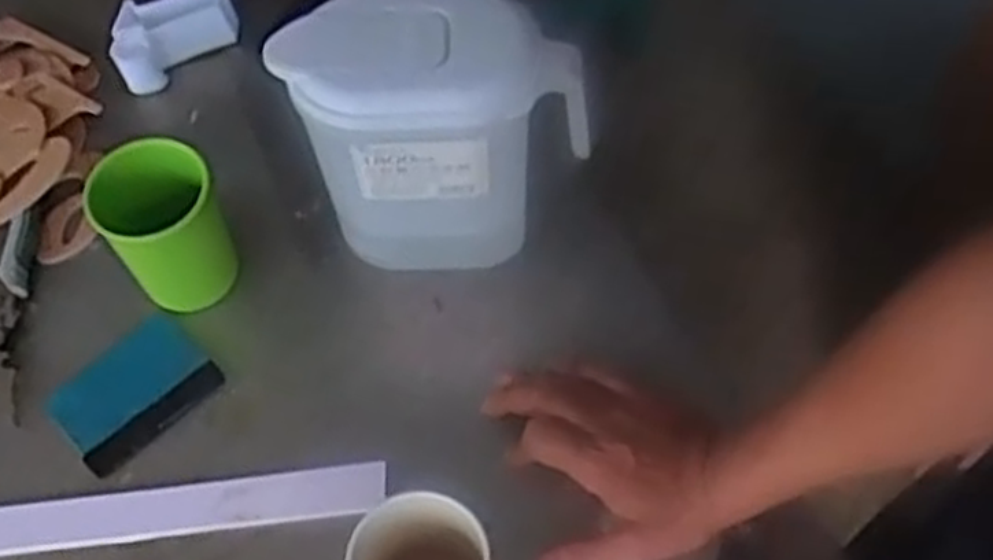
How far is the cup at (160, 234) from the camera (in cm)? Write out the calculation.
Opposite edges: (111, 150), (226, 294)
True span ≈ 11.9 cm
Apparent span = √((226 − 111)² + (294 − 150)²) = 184 px
Focal length ≈ 1050 px
Depth = focal length × true span / apparent span = 1050 × 11.9 / 184 = 67.9 cm
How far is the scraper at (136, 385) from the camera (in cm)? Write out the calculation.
Opposite edges: (71, 442), (197, 343)
True span ≈ 10.3 cm
Apparent span = √((197 − 71)² + (442 − 343)²) = 160 px
Depth = focal length × true span / apparent span = 1050 × 10.3 / 160 = 67.6 cm
